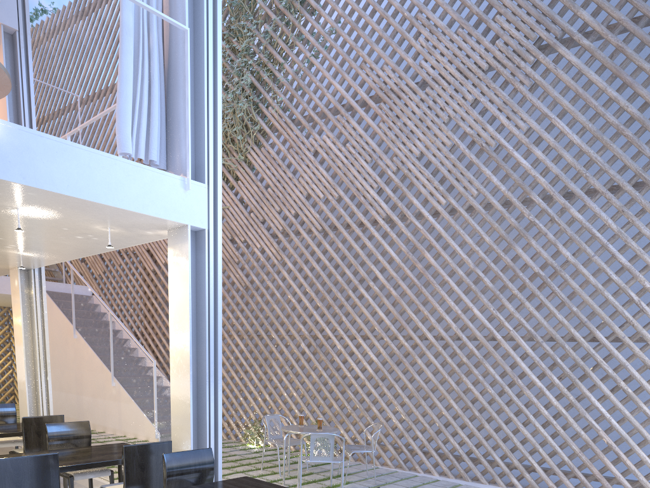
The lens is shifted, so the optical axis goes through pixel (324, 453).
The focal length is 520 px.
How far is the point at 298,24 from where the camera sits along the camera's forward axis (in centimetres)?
366

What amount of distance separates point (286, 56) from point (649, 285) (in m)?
3.05

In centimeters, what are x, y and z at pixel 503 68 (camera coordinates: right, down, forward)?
(100, -216, 293)

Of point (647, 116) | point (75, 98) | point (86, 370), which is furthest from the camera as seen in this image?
point (75, 98)

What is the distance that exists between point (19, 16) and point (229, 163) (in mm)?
1509

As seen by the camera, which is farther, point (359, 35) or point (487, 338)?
point (359, 35)

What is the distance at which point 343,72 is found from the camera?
11.5 ft

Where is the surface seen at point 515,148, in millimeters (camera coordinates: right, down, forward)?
(1092, -1755, 3000)

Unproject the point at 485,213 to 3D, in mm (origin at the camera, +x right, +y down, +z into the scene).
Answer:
(950, -1418, 3084)

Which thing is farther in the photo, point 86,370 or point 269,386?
point 86,370

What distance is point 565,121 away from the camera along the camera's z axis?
3.79 metres

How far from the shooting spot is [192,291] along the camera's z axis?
7.04ft

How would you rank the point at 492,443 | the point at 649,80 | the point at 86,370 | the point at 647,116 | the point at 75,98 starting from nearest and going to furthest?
1. the point at 649,80
2. the point at 647,116
3. the point at 492,443
4. the point at 86,370
5. the point at 75,98

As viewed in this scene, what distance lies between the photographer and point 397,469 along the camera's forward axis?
3644mm

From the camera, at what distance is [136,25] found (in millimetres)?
1896

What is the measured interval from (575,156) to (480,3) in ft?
3.64

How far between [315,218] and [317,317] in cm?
71

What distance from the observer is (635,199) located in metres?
2.65

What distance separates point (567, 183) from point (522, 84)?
67cm

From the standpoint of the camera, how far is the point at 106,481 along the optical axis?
298cm

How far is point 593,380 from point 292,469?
1.87 metres

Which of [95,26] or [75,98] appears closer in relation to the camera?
[95,26]

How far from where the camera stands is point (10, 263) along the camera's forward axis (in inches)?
122
